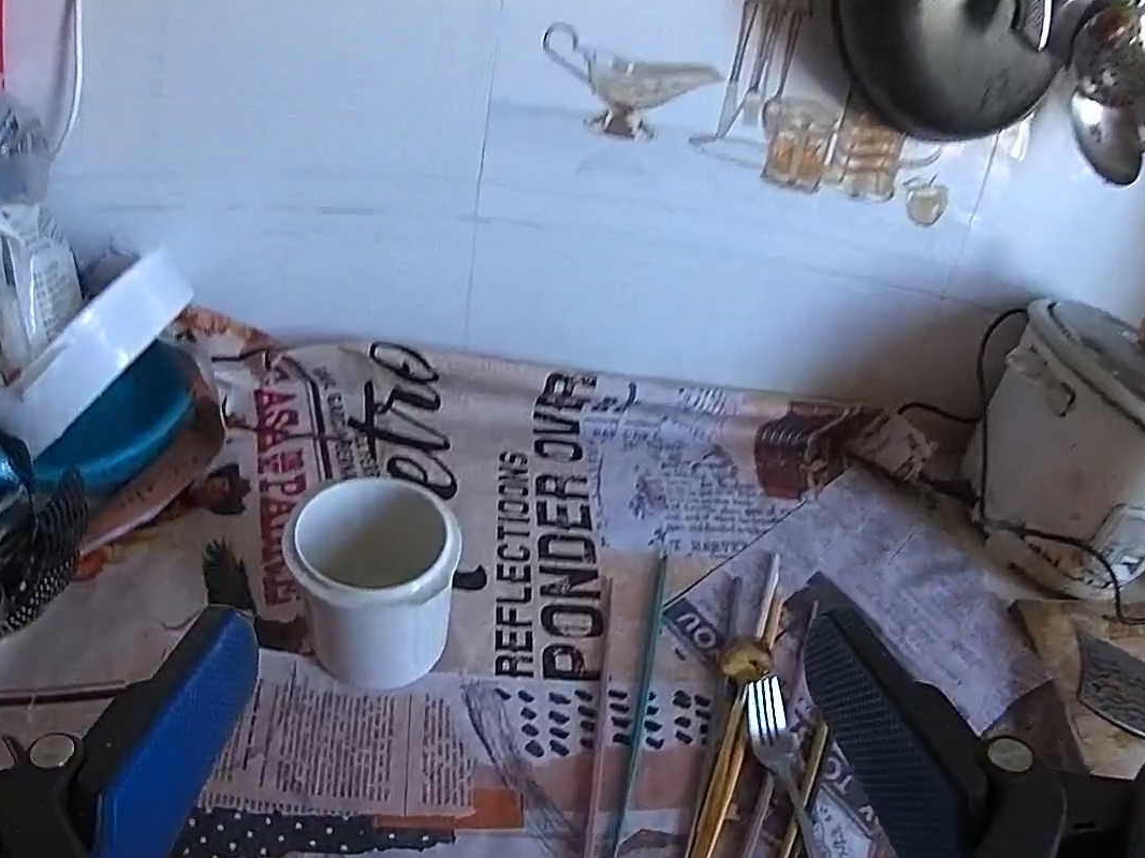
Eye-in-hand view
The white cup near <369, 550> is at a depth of 360 millimeters.
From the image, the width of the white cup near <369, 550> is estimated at 76 millimeters.
